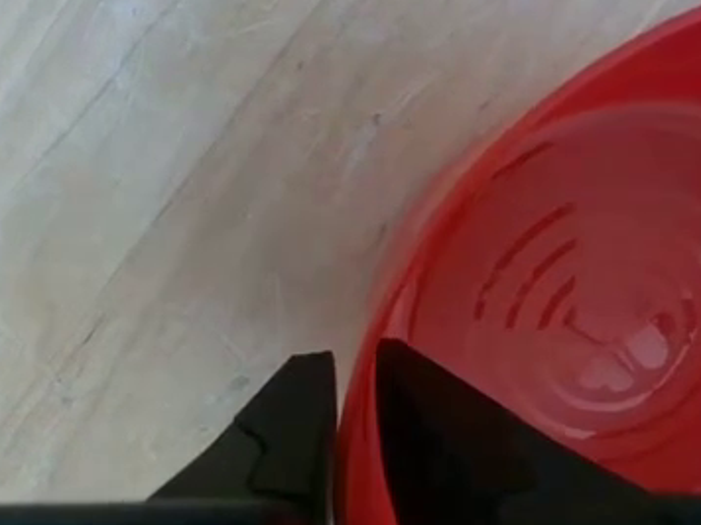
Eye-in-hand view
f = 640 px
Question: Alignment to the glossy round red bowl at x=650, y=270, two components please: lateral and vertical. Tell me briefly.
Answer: The offset is 5.5 cm right and 1.3 cm up.

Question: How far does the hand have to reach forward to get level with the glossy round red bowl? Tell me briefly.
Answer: About 0.9 cm.

